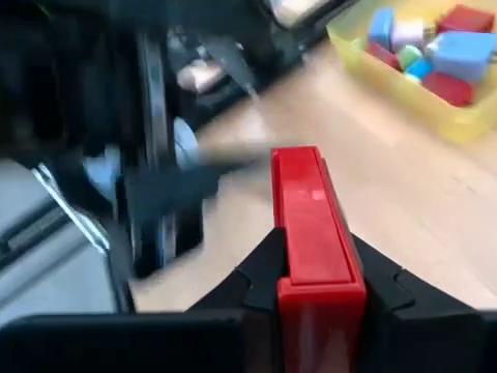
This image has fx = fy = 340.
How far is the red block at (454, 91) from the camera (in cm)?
42.0
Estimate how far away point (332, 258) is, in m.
0.074
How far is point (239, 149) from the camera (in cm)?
51.1
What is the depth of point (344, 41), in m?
0.475
